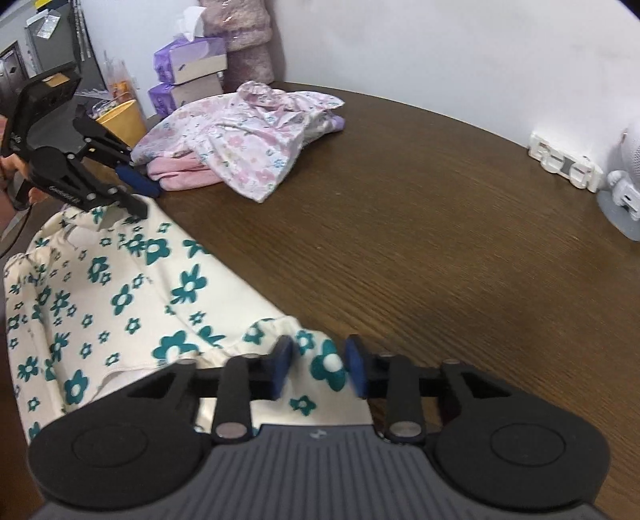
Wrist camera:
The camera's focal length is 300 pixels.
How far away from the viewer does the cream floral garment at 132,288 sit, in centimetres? ~21.3 centimetres.
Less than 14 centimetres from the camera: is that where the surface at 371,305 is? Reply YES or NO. NO.
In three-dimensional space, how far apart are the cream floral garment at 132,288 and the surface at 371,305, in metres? ~0.190 metres.
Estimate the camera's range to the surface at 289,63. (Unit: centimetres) ~50.6 centimetres.
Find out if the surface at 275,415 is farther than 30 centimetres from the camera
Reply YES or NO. NO.
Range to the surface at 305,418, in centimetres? ~12.6 centimetres.
